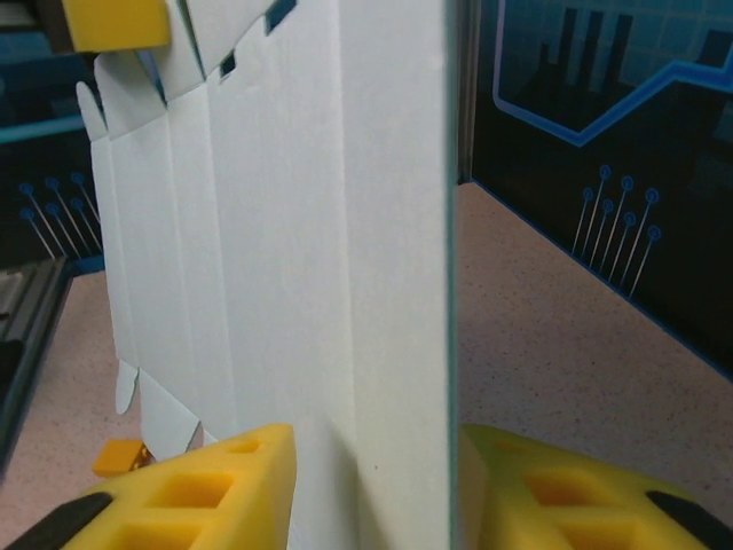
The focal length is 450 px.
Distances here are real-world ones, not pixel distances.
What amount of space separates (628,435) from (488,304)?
0.701ft

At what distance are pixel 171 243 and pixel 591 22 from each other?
0.56 metres

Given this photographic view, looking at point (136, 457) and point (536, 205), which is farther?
point (536, 205)

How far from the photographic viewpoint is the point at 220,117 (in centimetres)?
14.5

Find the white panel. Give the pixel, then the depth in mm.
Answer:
[286,229], 116 mm

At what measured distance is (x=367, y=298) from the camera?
8.3 centimetres

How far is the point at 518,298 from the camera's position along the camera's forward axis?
0.57m

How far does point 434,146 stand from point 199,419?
0.20 metres

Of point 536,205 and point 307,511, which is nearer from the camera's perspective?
point 307,511

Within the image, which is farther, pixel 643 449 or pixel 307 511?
pixel 643 449

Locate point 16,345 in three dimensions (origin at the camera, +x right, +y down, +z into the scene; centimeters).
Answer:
(-45.2, 8.5, 57.0)

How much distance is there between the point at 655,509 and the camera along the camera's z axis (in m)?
0.06

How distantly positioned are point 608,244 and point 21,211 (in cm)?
87.4

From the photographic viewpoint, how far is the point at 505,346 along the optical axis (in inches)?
20.02

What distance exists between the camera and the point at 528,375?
1.552ft

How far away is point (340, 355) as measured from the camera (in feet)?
0.32

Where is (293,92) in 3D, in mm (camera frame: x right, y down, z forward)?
(-17, -43, 103)

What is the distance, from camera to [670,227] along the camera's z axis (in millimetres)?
492
